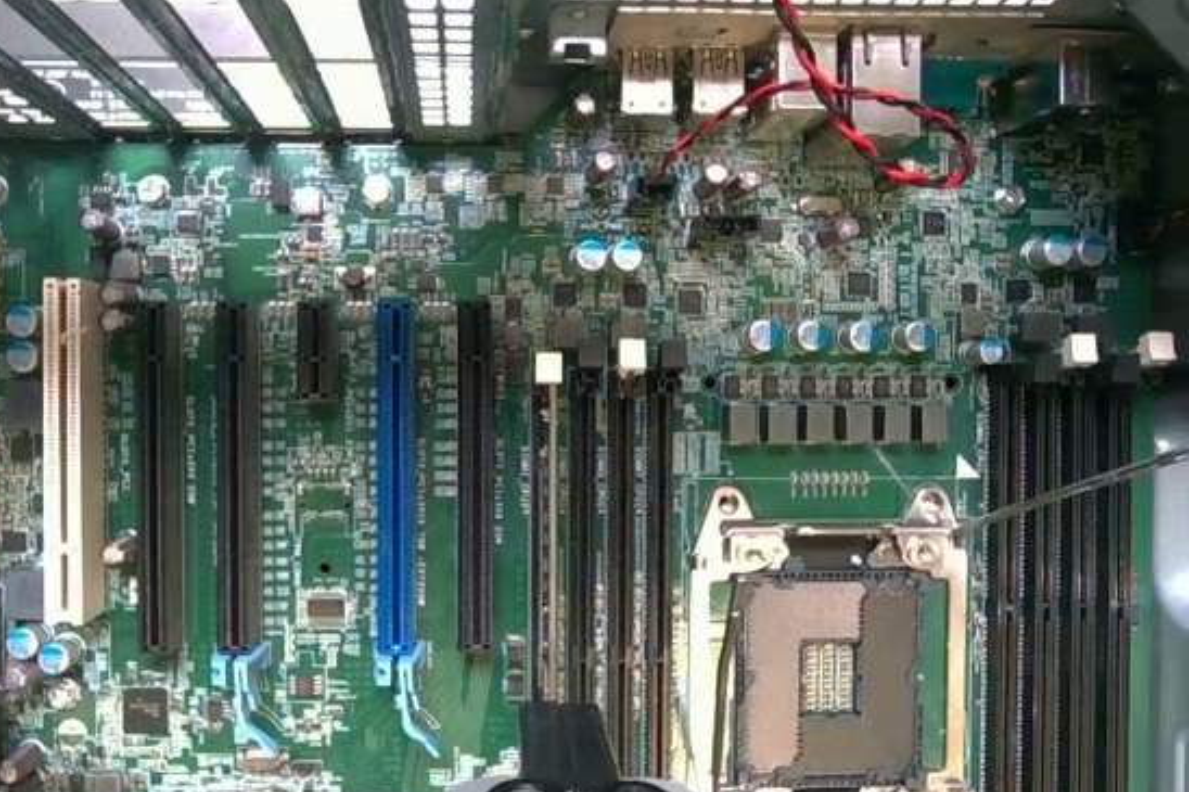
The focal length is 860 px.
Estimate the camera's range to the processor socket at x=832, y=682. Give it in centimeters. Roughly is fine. 23 cm
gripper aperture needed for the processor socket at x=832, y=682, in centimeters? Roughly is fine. 5 cm
